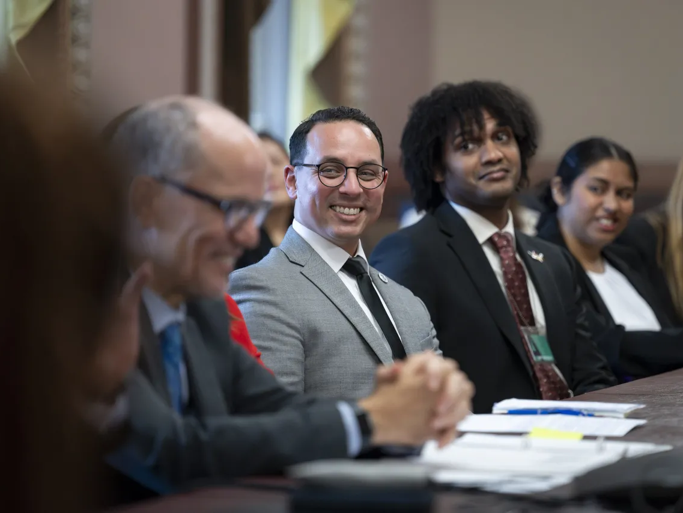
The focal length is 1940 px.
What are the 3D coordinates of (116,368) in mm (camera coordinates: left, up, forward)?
(259, -129, 2228)

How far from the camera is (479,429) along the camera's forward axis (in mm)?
3243

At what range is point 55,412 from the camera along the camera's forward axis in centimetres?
152

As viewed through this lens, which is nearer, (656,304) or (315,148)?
(315,148)

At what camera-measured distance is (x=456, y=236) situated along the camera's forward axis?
567cm

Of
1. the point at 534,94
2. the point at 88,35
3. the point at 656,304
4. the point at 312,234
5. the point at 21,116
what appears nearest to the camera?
the point at 21,116

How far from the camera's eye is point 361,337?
169 inches

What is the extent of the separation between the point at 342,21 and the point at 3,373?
1081cm

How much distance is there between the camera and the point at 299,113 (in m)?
11.9

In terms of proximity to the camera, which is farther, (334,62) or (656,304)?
(334,62)

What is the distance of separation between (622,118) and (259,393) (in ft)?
33.9

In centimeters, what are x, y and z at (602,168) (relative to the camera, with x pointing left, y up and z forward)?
(-95, 32, 708)

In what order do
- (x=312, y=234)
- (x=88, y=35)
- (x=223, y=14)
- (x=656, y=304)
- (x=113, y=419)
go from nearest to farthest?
(x=113, y=419) < (x=312, y=234) < (x=656, y=304) < (x=88, y=35) < (x=223, y=14)

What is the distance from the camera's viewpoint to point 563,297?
238 inches

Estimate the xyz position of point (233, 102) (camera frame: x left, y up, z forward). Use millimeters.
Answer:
(613, 871, 10980)

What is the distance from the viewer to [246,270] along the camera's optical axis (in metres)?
4.35

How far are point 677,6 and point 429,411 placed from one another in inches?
430

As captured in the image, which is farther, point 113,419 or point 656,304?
point 656,304

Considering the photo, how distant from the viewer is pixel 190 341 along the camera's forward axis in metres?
2.82

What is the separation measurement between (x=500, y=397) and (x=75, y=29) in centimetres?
450

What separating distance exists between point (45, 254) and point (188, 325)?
1.34 metres

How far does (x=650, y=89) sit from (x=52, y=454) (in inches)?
470

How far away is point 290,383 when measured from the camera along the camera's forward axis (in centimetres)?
404
